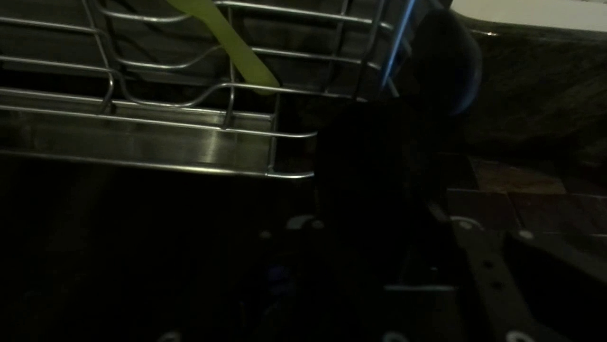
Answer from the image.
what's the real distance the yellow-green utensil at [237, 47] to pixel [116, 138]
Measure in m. Approximately 0.107 metres.
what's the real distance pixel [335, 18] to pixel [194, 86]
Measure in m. Approximately 0.123 metres.
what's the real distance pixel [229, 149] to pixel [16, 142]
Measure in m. Approximately 0.140 metres.
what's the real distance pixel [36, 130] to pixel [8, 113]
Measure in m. Approximately 0.026 metres.
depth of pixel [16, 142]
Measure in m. Approximately 0.234 metres.
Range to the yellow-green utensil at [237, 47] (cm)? Approximately 22.4 centimetres.
